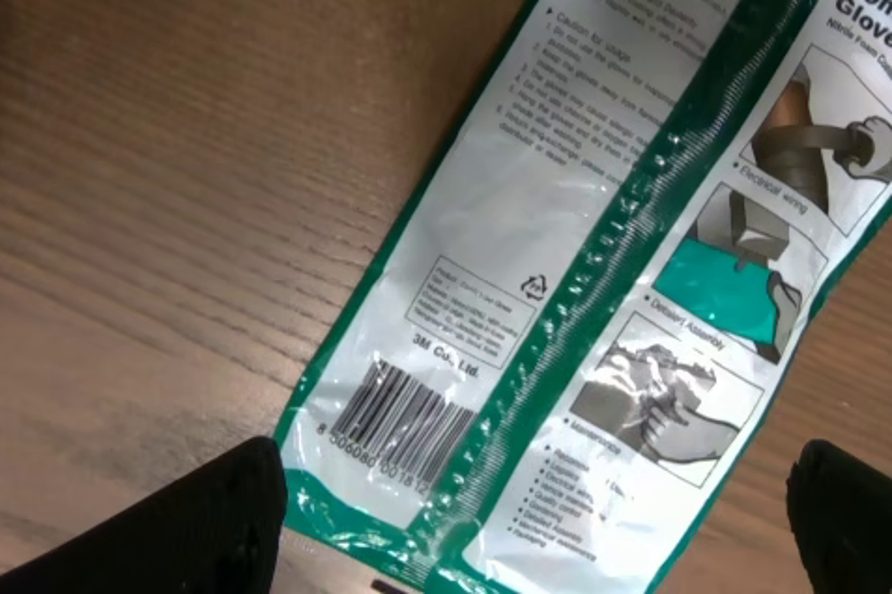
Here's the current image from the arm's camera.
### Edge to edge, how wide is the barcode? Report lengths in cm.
3.5 cm.

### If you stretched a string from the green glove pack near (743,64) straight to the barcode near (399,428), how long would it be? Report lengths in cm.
15.3 cm.

